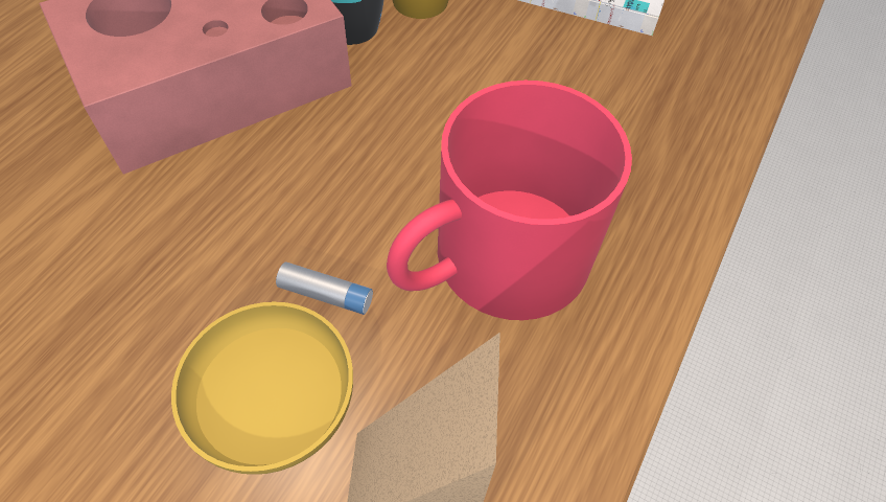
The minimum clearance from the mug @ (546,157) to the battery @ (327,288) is 0.8 inches.
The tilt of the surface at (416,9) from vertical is 9°.
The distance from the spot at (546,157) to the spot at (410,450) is 7.2 inches.
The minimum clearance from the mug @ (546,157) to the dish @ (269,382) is 1.4 inches.
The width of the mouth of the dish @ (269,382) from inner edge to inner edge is 3.1 inches.
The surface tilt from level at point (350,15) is 83°.
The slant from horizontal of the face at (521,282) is 90°.
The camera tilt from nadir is 33°.
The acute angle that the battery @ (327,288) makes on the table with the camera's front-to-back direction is 74°.
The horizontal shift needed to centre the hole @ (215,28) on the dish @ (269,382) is 8.2 inches.
